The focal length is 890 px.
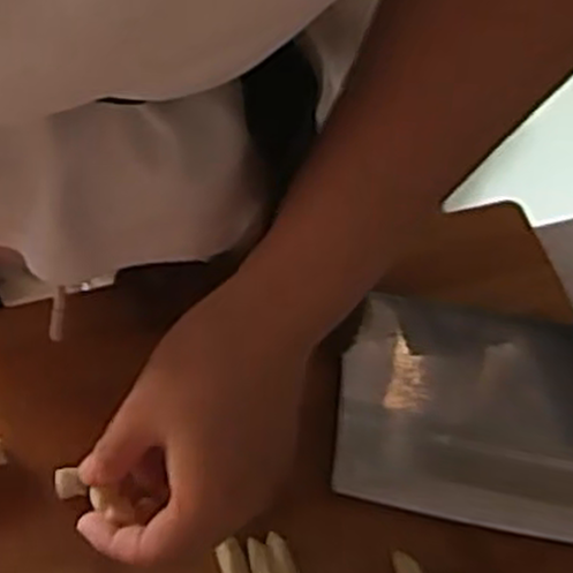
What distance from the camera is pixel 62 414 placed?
0.415m

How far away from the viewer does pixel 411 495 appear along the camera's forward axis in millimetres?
428

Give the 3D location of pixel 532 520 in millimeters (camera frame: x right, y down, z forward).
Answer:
(105, 102, 426)

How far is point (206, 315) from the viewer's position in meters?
0.334

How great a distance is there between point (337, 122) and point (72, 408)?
0.189m

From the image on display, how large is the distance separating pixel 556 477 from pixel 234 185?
20.8 centimetres

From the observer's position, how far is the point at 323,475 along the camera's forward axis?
424mm

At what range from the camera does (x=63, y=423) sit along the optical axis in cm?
41.4

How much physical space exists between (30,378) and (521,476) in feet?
0.761

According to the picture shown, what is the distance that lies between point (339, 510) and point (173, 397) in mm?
124

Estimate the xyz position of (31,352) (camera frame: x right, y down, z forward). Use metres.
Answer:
(-0.125, 0.033, 0.429)

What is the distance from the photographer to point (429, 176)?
1.074 feet

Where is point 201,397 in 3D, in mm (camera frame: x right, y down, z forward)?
(-32, 41, 332)

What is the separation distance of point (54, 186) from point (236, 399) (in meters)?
0.104

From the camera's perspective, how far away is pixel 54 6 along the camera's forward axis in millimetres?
185

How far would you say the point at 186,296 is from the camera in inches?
16.34

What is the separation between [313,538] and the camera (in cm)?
41.6
